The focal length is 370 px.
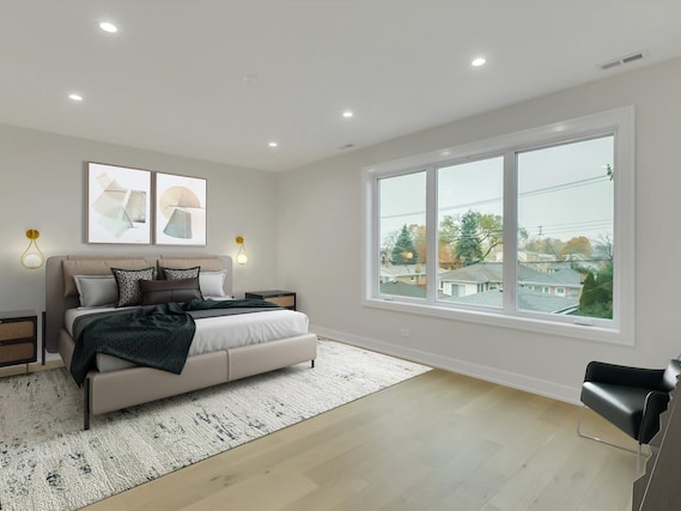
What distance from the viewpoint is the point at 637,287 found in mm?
2820

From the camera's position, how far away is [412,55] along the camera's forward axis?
260 cm

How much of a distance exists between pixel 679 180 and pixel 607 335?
1233 mm

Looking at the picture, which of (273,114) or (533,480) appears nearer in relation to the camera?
(533,480)

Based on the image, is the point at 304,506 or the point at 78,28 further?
the point at 78,28

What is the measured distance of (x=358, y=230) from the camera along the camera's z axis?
4.92 metres

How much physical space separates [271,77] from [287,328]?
229 cm

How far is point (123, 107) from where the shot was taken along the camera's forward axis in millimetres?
3455

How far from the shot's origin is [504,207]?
11.9 feet

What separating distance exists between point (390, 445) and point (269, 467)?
78 cm

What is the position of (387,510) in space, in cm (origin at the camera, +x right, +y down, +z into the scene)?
(23, 124, 180)

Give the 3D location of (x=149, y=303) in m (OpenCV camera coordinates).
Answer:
(-2.11, 0.53, 4.02)

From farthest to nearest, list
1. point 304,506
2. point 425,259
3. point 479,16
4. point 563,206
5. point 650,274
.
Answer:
point 425,259
point 563,206
point 650,274
point 479,16
point 304,506

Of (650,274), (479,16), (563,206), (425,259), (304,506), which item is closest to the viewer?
(304,506)

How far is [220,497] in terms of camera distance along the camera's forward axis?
1.88 m

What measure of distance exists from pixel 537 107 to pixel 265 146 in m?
3.10

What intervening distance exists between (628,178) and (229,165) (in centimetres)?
490

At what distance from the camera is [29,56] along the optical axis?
2.56 m

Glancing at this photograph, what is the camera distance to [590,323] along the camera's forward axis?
312 centimetres

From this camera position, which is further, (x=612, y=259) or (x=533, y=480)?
(x=612, y=259)

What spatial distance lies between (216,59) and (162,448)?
265 centimetres

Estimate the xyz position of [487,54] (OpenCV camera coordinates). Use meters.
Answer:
(1.02, -1.40, 2.58)

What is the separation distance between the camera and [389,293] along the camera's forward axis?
188 inches
